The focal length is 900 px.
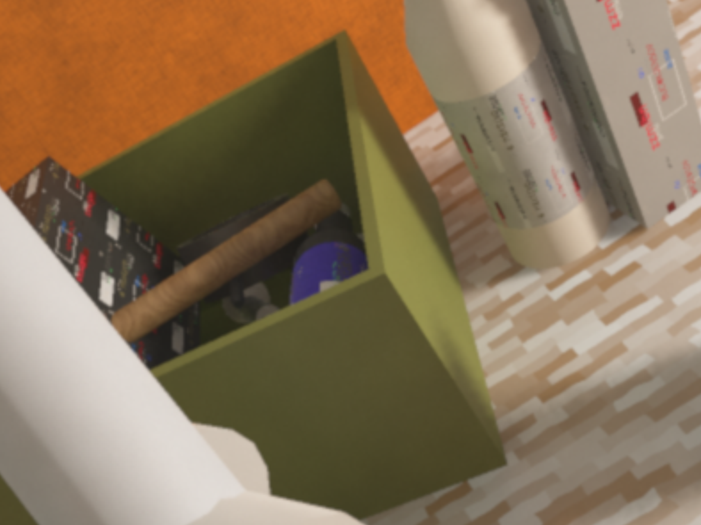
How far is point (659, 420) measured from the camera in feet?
1.678

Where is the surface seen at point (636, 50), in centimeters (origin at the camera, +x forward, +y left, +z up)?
(56.0, -17.3, 12.7)

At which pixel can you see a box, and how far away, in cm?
(598,24), 54.3 cm

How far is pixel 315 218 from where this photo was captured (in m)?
0.656

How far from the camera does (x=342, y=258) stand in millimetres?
610

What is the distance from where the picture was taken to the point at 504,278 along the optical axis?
66.3 cm

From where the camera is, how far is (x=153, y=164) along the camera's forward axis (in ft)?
2.399

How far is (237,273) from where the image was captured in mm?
647

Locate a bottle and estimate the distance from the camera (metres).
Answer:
(486, 66), 0.550 metres

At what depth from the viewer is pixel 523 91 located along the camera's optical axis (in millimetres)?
565

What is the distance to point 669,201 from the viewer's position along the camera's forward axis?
624 mm
